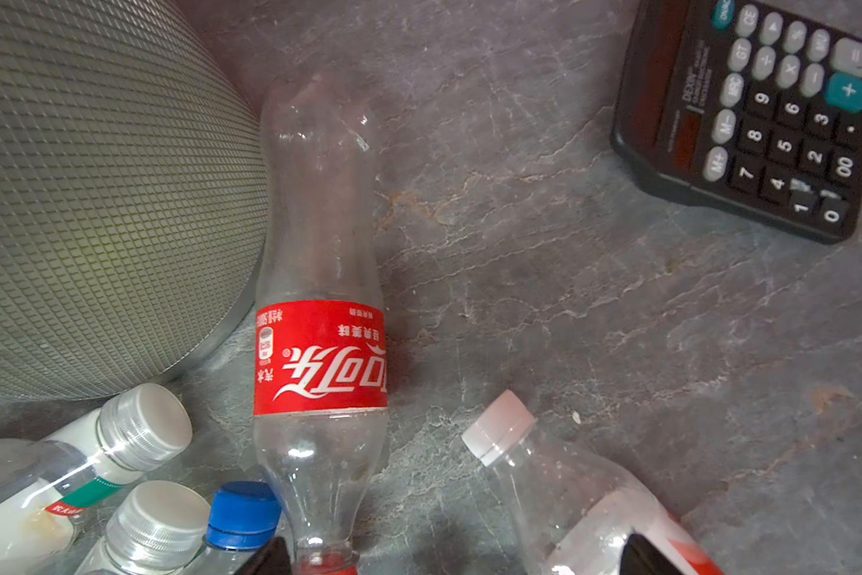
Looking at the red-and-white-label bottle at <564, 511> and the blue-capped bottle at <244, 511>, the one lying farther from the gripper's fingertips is the blue-capped bottle.
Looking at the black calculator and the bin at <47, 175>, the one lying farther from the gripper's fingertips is the black calculator.
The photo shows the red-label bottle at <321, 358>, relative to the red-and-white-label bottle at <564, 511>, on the left.
